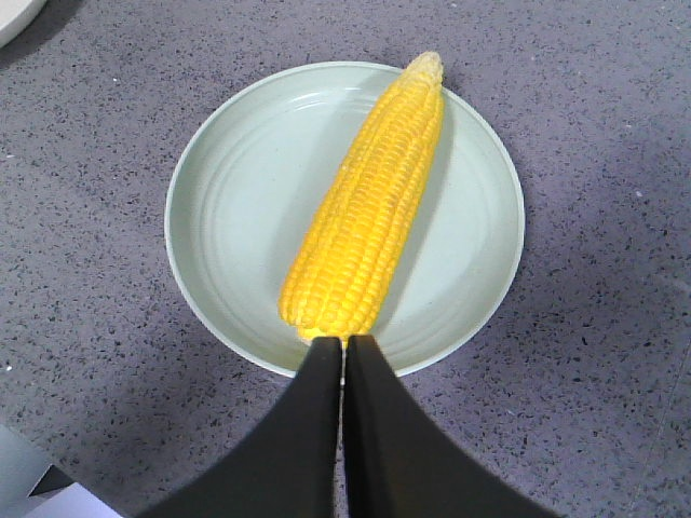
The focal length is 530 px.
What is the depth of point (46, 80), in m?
0.361
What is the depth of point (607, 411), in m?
0.280
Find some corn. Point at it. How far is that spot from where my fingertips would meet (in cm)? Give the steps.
Where the fingertips would meet: pixel (345, 373), depth: about 12.0 cm
Corn: pixel (337, 283), depth: about 25.4 cm
Ahead = object depth - fingertip depth = 25.4 - 12.0 = 13.4 cm
Right of the fingertips: about -0.4 cm
Down from the fingertips: about -1.0 cm
Straight-line distance = sqrt(ahead^2 + right^2 + down^2) = sqrt(13.4^2 + (-0.4)^2 + (-1.0)^2) = 13.4 cm
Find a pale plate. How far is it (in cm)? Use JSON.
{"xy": [255, 172], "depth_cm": 32.4}
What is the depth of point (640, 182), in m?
0.331
